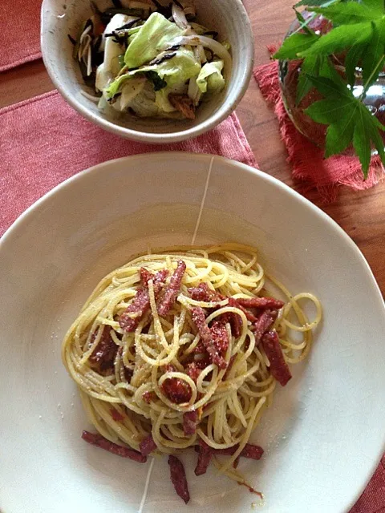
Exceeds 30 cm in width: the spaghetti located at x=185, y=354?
No

